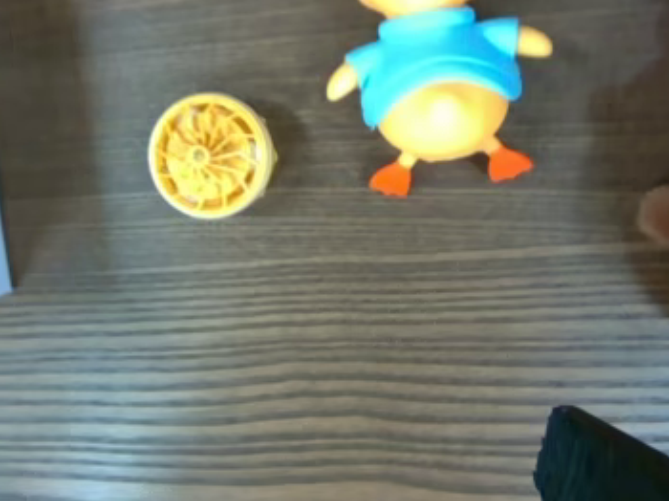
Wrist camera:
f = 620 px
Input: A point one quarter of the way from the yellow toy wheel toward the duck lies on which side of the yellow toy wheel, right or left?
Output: Right.
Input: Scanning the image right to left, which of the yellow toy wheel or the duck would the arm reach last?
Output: The yellow toy wheel.
